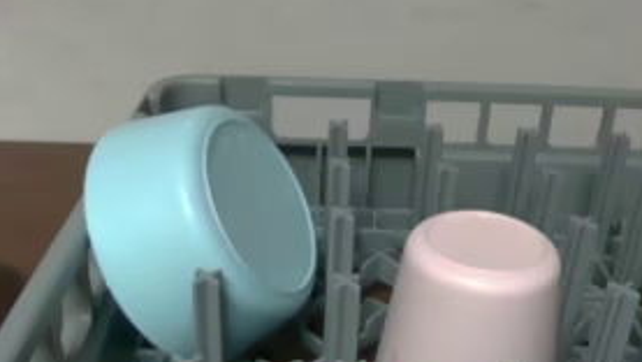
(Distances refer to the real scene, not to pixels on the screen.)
The spot at x=295, y=200 lies at a distance from the spot at x=467, y=254 of about twelve centimetres.
The depth at the spot at x=341, y=40 is fifty-nine centimetres.
The camera sees the spot at x=295, y=200 at a depth of thirty-six centimetres.
Along the camera's viewing axis, the spot at x=619, y=63 is sixty centimetres out.
The camera sees the spot at x=316, y=126 at a depth of fifty centimetres.
From where the picture was taken, the spot at x=536, y=281 is about twenty-five centimetres away.
The real-world distance between the spot at x=272, y=247 and the spot at x=316, y=126 is approximately nineteen centimetres.
Looking at the spot at x=272, y=247 and the spot at x=467, y=254, the one further back is the spot at x=272, y=247.
